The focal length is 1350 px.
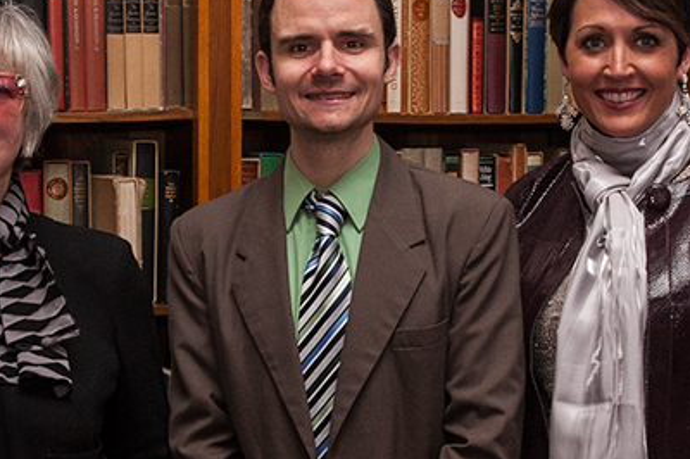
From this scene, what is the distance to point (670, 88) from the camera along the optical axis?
2.07 metres

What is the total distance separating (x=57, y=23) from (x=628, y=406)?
1.65 m

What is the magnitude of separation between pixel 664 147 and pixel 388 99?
4.20 ft

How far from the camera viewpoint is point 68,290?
202 centimetres

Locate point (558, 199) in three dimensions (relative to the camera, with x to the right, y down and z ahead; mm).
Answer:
(345, -49, 2186)

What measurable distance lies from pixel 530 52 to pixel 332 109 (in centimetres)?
151

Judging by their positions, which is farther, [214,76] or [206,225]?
[214,76]

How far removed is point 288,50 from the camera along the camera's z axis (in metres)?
2.01

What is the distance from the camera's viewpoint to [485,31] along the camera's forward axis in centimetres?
335

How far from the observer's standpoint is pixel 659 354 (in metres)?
1.96

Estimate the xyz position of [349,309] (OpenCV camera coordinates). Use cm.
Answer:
(1, 12, 194)

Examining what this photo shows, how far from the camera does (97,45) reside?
10.0ft

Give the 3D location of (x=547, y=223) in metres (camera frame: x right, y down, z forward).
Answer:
(0.32, -0.01, 2.17)

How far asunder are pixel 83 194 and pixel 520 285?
55.1 inches

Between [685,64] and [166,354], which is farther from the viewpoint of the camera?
[166,354]

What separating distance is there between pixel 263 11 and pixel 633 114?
1.93 feet

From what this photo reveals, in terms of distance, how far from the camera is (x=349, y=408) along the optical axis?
1.90m

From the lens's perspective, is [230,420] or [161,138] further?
[161,138]

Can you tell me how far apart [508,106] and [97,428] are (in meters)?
1.70

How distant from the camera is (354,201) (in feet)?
6.60

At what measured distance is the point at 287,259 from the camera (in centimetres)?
201
